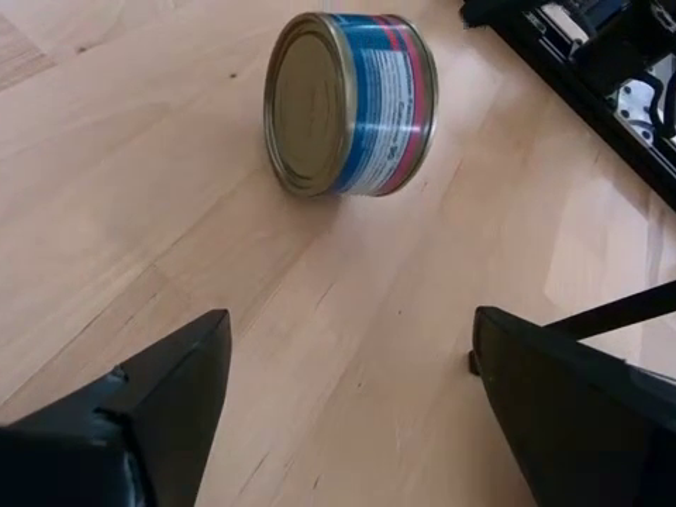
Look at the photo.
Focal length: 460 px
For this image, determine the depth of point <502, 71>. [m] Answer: 0.422 m
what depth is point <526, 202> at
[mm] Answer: 348 mm
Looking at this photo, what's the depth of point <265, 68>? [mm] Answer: 264 mm
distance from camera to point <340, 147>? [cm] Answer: 18.5 cm
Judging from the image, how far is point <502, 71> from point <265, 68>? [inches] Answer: 9.9 in
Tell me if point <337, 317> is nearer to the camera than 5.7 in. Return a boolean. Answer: false
